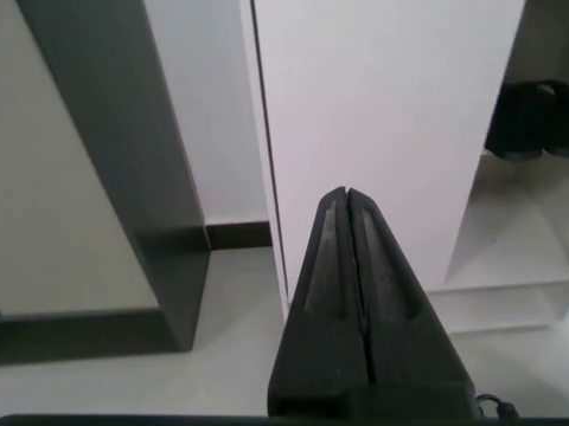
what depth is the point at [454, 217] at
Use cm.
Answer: ~50.2 cm
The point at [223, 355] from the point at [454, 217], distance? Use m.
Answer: ~0.464 m
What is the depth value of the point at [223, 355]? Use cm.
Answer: ~70.6 cm
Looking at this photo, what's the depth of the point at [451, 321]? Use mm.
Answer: ~688 mm
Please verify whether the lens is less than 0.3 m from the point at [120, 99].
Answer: no
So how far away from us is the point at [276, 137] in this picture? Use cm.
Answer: ~41.8 cm
